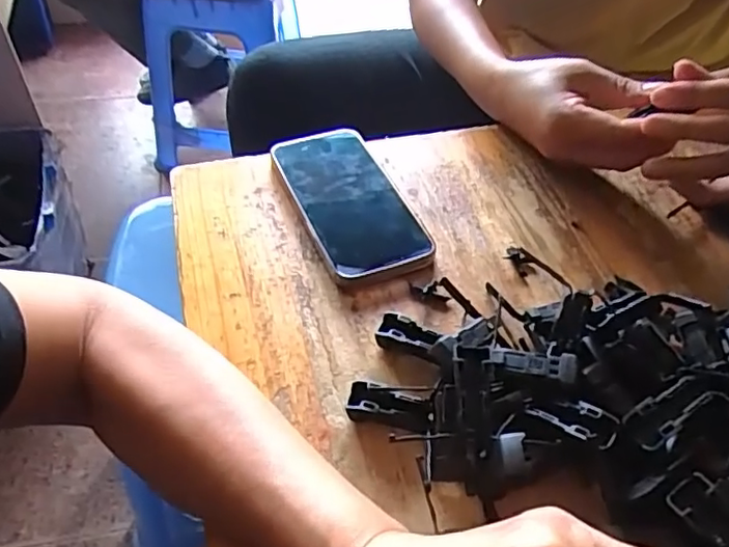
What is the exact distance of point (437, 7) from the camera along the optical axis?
58.2cm

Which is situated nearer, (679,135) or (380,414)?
(380,414)

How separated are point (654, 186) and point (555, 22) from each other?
0.327m

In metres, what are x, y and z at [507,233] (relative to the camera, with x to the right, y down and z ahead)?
(0.102, -0.029, 0.441)

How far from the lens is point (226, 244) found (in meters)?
0.420

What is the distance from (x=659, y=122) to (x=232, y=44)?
1.189 meters

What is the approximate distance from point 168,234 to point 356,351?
80.5 cm

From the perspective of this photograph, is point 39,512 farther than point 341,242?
Yes

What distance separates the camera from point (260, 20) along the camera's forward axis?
118.1cm

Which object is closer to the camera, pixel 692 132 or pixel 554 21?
pixel 692 132

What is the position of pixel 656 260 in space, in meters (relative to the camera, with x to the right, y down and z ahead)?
(0.206, -0.010, 0.433)

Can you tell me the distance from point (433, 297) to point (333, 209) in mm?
95

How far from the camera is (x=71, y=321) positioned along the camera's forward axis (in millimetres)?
299

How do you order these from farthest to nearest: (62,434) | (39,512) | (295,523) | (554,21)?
(62,434) > (39,512) > (554,21) > (295,523)

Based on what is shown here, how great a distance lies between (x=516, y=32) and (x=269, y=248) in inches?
20.06

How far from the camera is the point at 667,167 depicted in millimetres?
417

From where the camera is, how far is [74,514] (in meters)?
1.004

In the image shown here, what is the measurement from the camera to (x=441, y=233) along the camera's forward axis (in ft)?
1.435

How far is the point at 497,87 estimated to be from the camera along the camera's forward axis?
0.490m

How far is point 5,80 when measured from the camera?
106.6cm

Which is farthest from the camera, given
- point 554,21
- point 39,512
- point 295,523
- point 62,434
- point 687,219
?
point 62,434

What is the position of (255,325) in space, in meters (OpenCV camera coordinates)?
(-0.066, 0.031, 0.378)

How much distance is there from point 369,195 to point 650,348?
210mm
